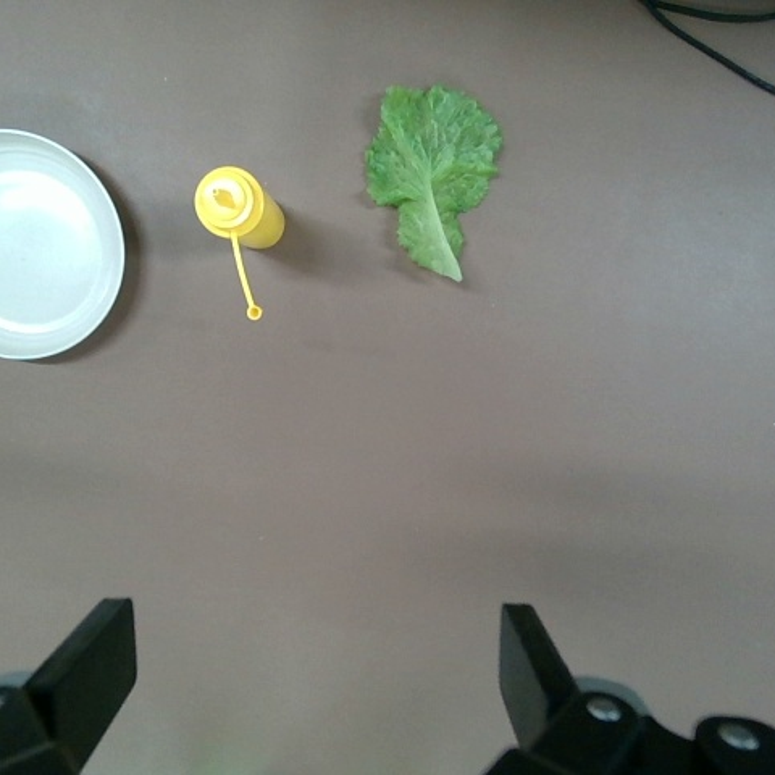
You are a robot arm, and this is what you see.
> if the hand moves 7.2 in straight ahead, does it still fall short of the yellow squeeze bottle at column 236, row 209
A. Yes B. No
A
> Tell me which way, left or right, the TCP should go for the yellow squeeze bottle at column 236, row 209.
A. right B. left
B
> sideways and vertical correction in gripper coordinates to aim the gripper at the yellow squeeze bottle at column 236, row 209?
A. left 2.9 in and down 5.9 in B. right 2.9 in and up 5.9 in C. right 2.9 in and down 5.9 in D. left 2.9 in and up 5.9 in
D
